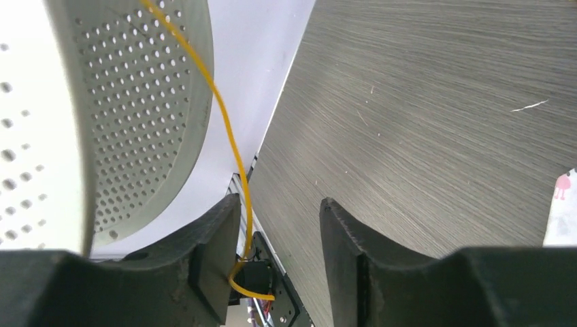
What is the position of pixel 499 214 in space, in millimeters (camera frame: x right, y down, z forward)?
(188, 42, 255)

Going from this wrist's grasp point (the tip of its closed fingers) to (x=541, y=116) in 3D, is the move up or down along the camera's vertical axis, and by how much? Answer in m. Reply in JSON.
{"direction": "up", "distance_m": 0.059}

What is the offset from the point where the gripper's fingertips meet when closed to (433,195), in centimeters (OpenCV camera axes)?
(16.0, 1.1, 15.9)

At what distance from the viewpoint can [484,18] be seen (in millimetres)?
288

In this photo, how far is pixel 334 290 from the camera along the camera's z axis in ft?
0.349

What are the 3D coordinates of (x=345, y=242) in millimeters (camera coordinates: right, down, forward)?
(18, 22, 88)

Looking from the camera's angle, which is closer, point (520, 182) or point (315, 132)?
point (520, 182)

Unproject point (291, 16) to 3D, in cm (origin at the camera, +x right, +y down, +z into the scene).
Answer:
(1.4, -32.8, 63.5)

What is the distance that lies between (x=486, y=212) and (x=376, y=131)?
16.4cm

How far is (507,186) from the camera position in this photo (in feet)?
0.829

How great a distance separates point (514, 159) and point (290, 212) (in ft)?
1.151

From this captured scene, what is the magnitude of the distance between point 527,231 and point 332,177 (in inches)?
9.90

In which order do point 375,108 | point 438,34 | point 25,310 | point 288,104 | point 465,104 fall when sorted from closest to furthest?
point 25,310 < point 465,104 < point 438,34 < point 375,108 < point 288,104

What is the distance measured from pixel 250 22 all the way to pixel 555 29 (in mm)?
509

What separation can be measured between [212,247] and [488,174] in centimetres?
27.2

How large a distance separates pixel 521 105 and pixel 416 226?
150 mm

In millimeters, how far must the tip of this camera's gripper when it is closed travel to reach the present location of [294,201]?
384

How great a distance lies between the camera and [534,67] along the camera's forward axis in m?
0.248

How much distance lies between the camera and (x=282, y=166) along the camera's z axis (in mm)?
582

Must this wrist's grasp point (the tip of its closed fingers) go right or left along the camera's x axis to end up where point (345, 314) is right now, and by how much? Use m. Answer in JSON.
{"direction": "right", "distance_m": 0.021}

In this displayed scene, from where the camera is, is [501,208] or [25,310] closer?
[25,310]

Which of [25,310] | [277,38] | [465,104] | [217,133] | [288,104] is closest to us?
[25,310]

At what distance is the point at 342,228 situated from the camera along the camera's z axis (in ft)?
0.321

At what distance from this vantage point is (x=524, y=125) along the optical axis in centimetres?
24.8

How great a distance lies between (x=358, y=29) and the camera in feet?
1.458

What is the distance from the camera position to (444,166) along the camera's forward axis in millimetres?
303

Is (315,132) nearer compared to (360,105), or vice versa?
(360,105)
